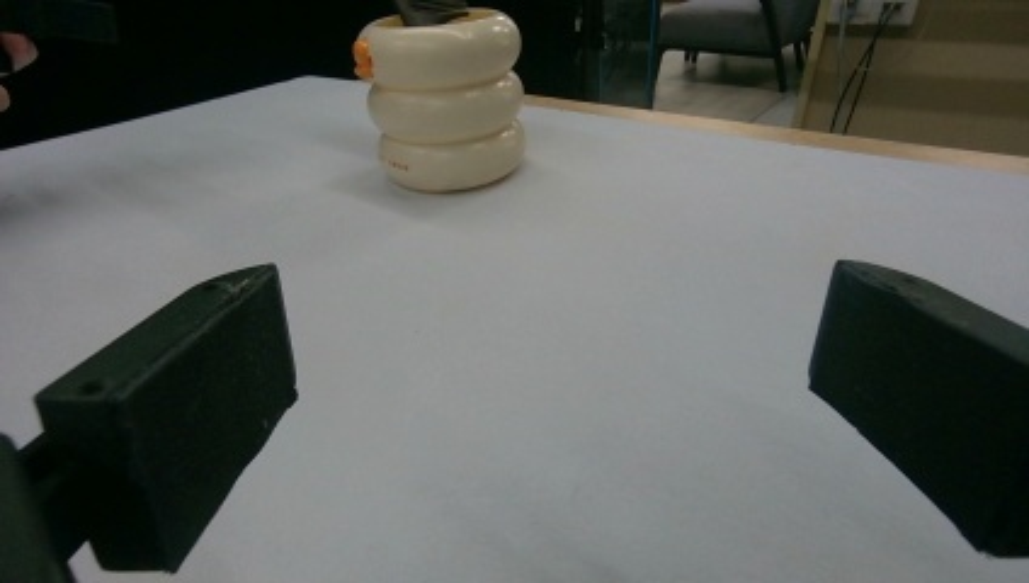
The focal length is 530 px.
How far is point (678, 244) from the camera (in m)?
0.276
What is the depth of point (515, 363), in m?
0.208
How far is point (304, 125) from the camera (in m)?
0.508
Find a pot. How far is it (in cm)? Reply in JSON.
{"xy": [445, 100], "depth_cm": 31.2}
